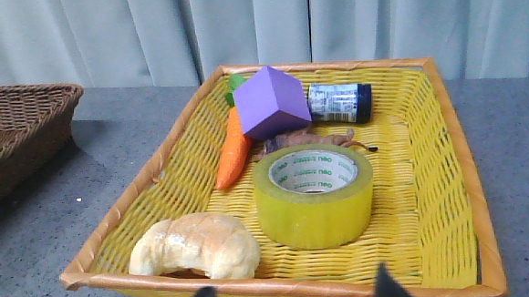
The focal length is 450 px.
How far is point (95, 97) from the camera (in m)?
0.766
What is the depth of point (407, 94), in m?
0.574
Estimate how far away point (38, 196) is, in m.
0.518
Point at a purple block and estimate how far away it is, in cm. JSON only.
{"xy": [270, 100], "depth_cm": 49.0}
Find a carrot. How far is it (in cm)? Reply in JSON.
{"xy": [238, 144], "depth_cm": 50.7}
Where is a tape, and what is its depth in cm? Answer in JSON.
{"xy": [329, 199], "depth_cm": 37.2}
